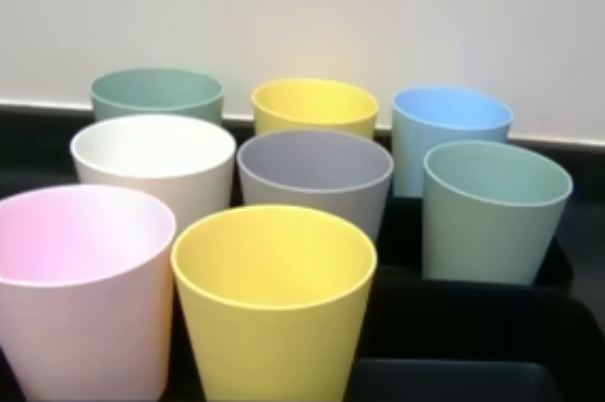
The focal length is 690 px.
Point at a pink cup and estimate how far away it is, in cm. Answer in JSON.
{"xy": [62, 249], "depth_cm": 30.0}
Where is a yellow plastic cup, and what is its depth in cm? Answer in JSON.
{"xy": [275, 260], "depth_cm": 31.4}
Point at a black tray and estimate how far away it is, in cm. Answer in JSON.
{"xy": [488, 383], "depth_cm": 35.2}
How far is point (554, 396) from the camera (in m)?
0.35
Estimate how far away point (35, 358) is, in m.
0.26
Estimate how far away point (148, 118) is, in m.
0.37
